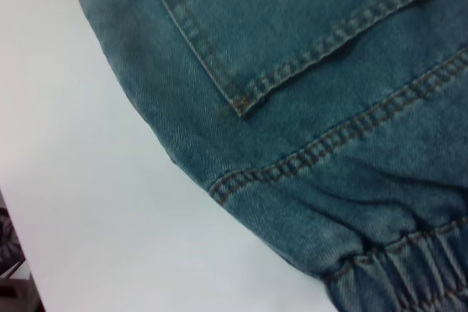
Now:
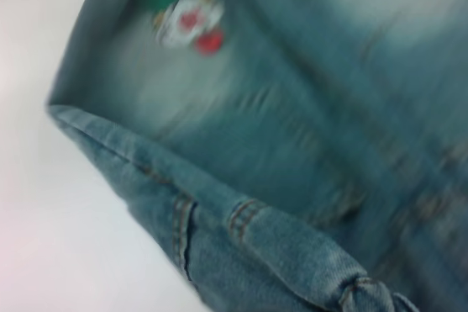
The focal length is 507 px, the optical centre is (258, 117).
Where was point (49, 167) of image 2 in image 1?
out of view
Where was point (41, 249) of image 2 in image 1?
[76, 74]
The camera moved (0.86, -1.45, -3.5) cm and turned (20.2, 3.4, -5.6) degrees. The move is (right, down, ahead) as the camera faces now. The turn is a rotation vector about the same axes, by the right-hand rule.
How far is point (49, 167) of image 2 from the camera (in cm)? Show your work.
Match in image 1: out of view, so can't triangulate
Depth by eye ≈ 36.9 cm
